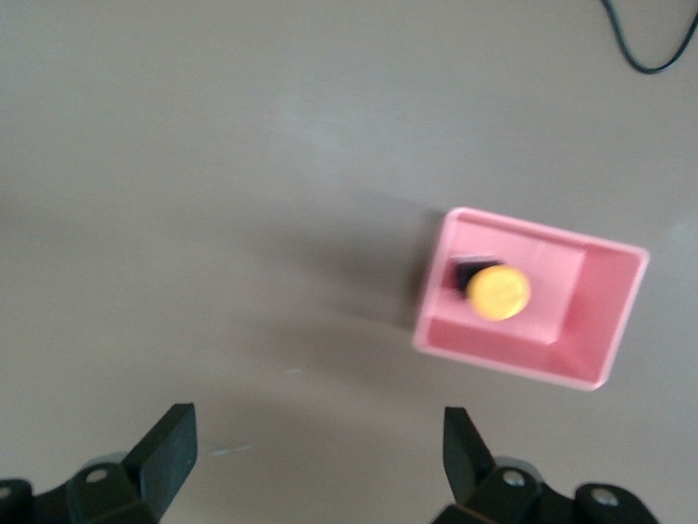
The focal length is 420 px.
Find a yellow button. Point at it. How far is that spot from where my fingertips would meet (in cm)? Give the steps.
Where the fingertips would meet: at (323, 417), depth ≈ 16.4 cm
Yellow button: at (497, 292), depth ≈ 29.0 cm
Ahead = object depth - fingertip depth = 29.0 - 16.4 = 12.6 cm
Right of the fingertips ≈ 11.1 cm
Down from the fingertips ≈ -4.0 cm
Straight-line distance = sqrt(ahead^2 + right^2 + down^2) = sqrt(12.6^2 + 11.1^2 + (-4.0)^2) = 17.3 cm
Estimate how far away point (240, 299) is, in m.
0.384
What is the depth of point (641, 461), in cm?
39.7
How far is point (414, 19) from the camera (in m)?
0.340
